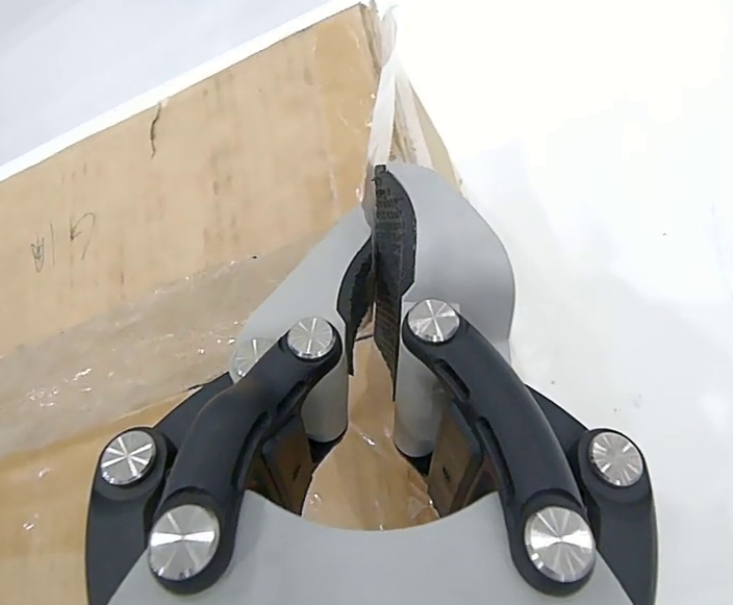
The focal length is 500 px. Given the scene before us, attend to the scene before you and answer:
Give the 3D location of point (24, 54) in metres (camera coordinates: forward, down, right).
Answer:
(1.847, -0.957, -1.367)

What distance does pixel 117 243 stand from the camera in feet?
0.551

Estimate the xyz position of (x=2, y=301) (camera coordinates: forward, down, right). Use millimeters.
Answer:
(185, 0, -130)

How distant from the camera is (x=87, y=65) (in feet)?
5.424

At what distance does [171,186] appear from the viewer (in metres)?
0.164

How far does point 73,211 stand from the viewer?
0.589 feet

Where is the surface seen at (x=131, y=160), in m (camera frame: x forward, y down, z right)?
(0.174, -0.049, -0.084)

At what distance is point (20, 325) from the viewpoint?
0.586 ft

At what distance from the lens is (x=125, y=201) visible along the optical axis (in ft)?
0.559

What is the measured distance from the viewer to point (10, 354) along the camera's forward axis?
17.7 centimetres

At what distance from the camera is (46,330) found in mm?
173

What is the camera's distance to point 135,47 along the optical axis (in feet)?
5.122
